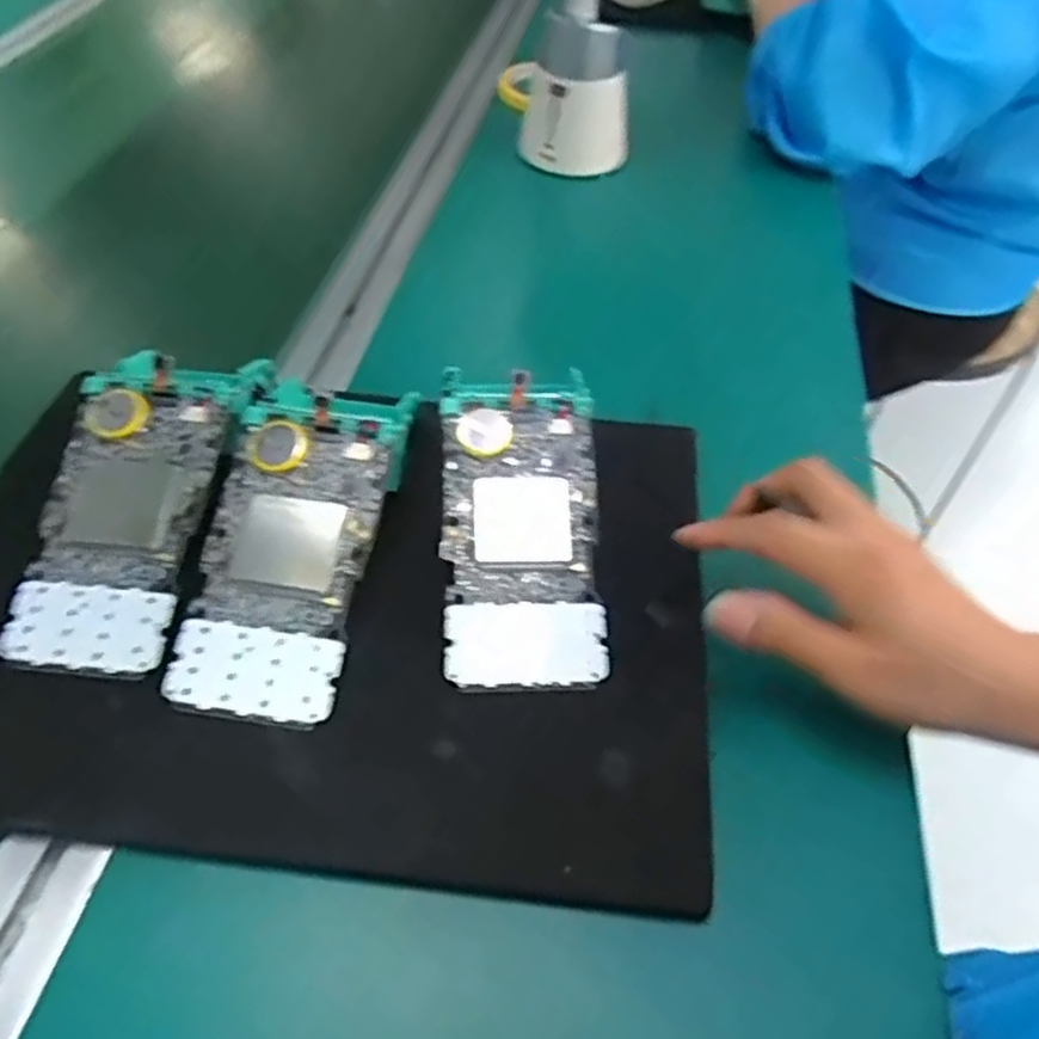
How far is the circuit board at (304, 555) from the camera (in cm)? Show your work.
Edges: (336, 396), (241, 720)
Actual span ≈ 14.4 cm
Span in the image = √((336 - 241)² + (720 - 396)²) = 338 px
Focal length ≈ 830 px
Distance = focal length · actual span / span in the image = 830 · 14.4 / 338 = 35.4 cm
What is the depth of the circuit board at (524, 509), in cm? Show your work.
Edges: (518, 370), (528, 690)
Actual span ≈ 14.1 cm
Span in the image = √((528 - 518)² + (690 - 370)²) = 320 px
Distance = focal length · actual span / span in the image = 830 · 14.1 / 320 = 36.6 cm
